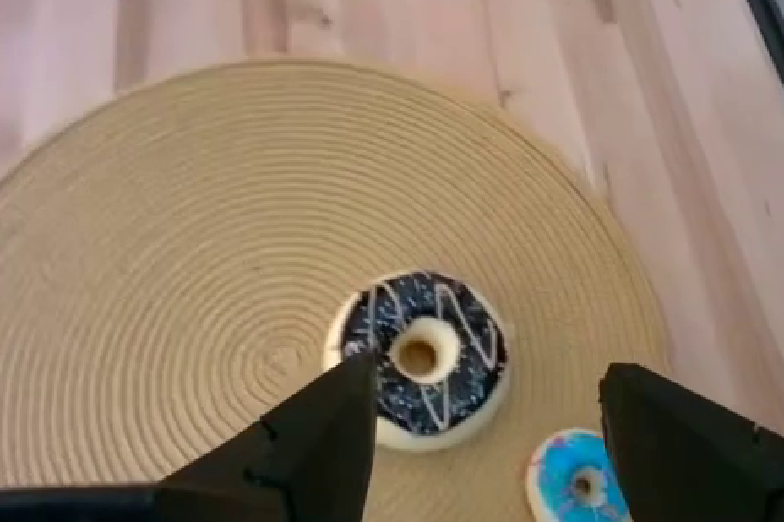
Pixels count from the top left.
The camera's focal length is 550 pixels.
In the camera image, the chocolate donut seen at 419,355 is absent from which side of the small blue donut seen at 578,485: right or left? right
Someone behind the camera is looking at the small blue donut seen at 578,485. Which way should they turn their head to see the chocolate donut seen at 419,355, right or left? left
